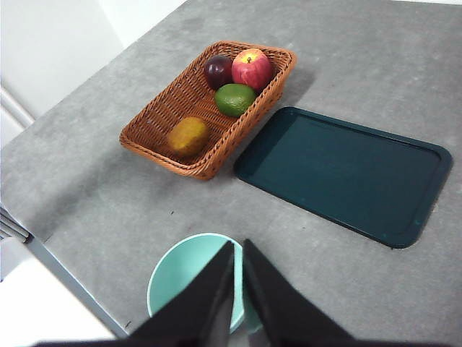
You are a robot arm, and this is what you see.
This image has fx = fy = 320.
Q: Check the length of the dark teal plate seen at (x=372, y=181). Report lengths in centimetres.
A: The span of the dark teal plate seen at (x=372, y=181) along its longest direction is 26.3 centimetres.
Q: Tell me how far it is between the dark teal plate seen at (x=372, y=181) and the basket seen at (x=188, y=97). Report lengths in centimetres.
A: Measured in 3D, the distance from the dark teal plate seen at (x=372, y=181) to the basket seen at (x=188, y=97) is 35.3 centimetres.
Q: Work out whether the dark teal plate seen at (x=372, y=181) or the basket seen at (x=188, y=97) is the more distant one.
A: Depth comparison of the dark teal plate seen at (x=372, y=181) and the basket seen at (x=188, y=97): the farther is the basket.
